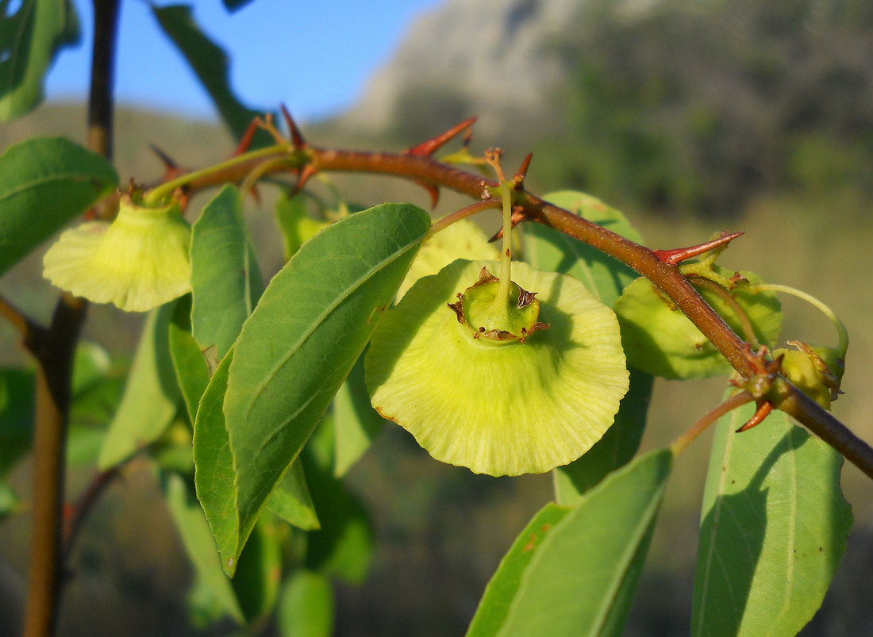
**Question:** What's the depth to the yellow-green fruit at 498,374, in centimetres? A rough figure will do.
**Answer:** 8 cm

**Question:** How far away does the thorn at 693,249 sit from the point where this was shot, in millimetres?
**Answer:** 87 mm

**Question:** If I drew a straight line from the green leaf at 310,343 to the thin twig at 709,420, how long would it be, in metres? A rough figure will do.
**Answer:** 0.04 m

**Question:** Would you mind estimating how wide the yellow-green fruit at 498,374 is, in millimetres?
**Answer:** 24 mm

